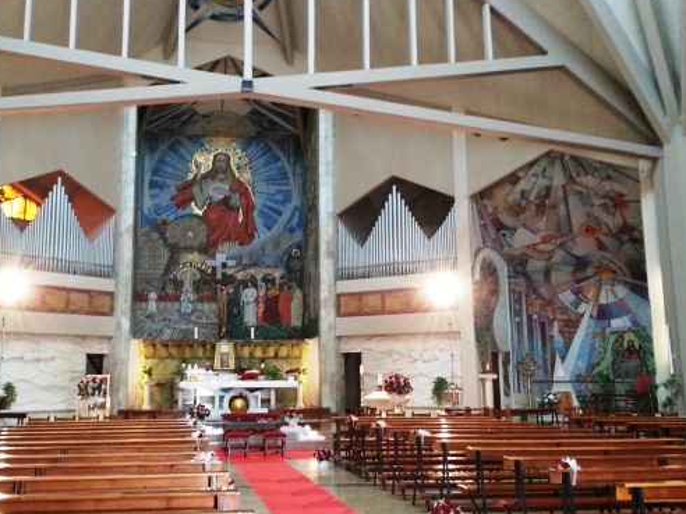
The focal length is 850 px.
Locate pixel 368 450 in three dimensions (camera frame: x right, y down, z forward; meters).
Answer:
(0.31, 2.40, 10.65)

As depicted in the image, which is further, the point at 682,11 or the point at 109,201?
the point at 109,201

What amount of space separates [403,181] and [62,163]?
24.7 feet

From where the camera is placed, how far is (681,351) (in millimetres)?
11432

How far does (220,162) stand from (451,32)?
42.9 ft

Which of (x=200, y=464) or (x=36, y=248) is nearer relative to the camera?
(x=200, y=464)

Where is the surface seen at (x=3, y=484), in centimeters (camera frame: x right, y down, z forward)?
(-171, 114, 422)

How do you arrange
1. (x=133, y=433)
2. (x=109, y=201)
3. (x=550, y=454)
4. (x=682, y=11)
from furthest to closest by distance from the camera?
(x=109, y=201) → (x=682, y=11) → (x=133, y=433) → (x=550, y=454)

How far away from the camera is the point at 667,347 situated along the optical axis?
1171 centimetres

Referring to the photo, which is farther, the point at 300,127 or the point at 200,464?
the point at 300,127

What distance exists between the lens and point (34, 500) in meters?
3.76

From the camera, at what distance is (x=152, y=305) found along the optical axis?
69.6ft

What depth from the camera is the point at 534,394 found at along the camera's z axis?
1636 centimetres

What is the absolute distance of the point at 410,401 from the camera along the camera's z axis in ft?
58.5

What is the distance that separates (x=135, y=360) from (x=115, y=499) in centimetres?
1689

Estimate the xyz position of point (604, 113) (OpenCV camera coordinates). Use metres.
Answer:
(3.80, -2.10, 12.51)

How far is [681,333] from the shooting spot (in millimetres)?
11438

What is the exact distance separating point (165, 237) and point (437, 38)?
11.1 meters

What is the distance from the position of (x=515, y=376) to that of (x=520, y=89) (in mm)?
5969

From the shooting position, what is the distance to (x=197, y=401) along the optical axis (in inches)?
651

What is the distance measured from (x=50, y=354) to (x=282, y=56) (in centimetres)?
844

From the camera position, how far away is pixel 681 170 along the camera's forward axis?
1151 centimetres

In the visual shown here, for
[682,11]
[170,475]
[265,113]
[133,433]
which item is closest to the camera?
[170,475]
